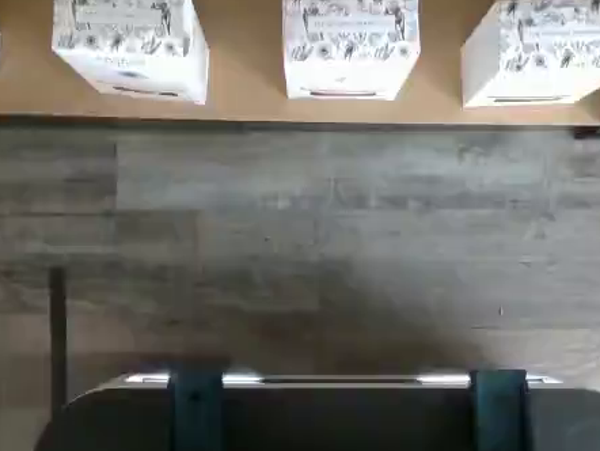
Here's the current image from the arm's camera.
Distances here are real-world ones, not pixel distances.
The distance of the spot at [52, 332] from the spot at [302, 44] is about 483mm.
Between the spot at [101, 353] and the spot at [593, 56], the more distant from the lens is the spot at [101, 353].
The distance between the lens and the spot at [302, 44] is 750mm.
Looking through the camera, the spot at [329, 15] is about 750mm away.
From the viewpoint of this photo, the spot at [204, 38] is 877mm away.
